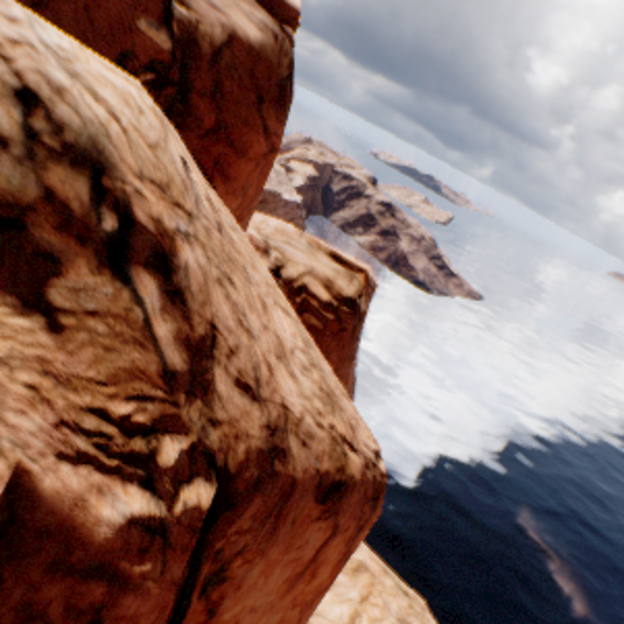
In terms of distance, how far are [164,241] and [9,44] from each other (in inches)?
94.9

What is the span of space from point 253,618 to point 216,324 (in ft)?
16.9

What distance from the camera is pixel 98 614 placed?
4.85 meters

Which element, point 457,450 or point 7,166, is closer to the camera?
point 7,166

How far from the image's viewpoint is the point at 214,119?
44.9 ft

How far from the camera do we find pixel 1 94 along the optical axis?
18.6 feet

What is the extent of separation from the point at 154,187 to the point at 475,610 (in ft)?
165

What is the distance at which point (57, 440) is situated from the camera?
4801mm

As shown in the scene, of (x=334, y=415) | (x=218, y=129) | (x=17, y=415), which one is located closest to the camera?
(x=17, y=415)

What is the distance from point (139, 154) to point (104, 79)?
1043 mm

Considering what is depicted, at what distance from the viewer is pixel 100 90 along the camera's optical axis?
752 cm

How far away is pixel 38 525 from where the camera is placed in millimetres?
4400

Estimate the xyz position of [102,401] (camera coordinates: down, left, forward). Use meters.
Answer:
(0.81, 1.89, 5.69)

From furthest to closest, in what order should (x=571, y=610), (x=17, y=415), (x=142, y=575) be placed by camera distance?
(x=571, y=610)
(x=142, y=575)
(x=17, y=415)

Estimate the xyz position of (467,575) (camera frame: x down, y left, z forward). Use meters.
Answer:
(21.06, -11.98, 53.56)

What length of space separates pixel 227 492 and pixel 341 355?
25413mm

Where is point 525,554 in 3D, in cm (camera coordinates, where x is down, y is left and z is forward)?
(2197, -1861, 6158)

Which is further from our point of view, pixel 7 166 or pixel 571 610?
pixel 571 610

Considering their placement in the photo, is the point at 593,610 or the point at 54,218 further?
the point at 593,610

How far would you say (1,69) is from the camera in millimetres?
5806

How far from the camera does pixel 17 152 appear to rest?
5638 millimetres

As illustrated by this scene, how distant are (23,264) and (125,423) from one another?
1.69 m

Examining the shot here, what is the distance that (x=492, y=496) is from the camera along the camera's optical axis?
68534 mm
